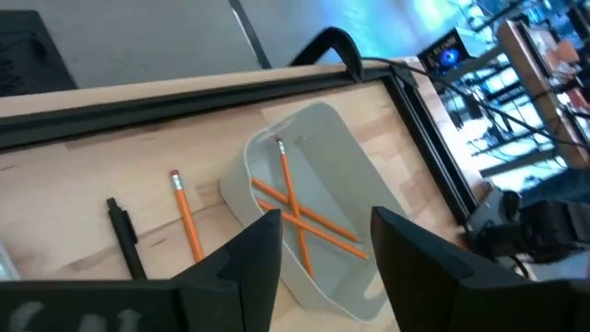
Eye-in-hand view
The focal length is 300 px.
- Scanning the photo bottom row first and moving up, which gets encountered earlier, the black frame rail located at (184, 101) or the loose pen located at (124, 242)?
- The loose pen.
- If the gripper swept sideways toward the loose pen located at (124, 242), which of its sides, right or left, would the gripper reach last, as seen from the camera?
- Left.
- Going from the top of the image toward the bottom, which do you get to later: the black frame rail located at (184, 101) or the loose pen located at (124, 242)?
- The loose pen.
